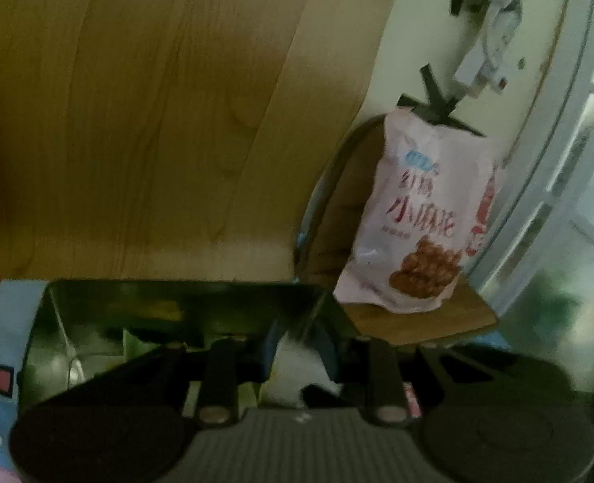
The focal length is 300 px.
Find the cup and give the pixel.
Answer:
[295, 364]

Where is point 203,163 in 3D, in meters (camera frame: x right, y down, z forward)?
(-0.086, -0.072, 0.262)

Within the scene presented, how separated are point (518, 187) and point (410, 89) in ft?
1.151

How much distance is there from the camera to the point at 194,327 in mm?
188

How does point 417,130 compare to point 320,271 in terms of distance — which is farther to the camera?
point 320,271

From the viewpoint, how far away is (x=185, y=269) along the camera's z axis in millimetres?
321

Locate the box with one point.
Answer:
(73, 320)

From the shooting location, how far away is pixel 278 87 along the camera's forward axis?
0.239m

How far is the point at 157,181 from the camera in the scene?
25.3cm

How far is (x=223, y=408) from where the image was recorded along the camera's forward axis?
0.062 meters

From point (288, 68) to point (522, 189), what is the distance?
52.0 centimetres

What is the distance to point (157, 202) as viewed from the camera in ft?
0.871

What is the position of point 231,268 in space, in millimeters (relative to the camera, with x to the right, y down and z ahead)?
(-78, 32, 352)

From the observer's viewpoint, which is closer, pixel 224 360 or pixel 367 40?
pixel 224 360

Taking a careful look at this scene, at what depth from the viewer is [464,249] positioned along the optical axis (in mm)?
343

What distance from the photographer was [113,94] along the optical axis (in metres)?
0.189

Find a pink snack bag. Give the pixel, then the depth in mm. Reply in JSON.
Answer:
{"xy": [415, 228], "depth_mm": 312}

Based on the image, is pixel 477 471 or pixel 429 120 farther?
pixel 429 120

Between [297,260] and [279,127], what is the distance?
177mm

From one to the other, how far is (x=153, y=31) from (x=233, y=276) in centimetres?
27.8
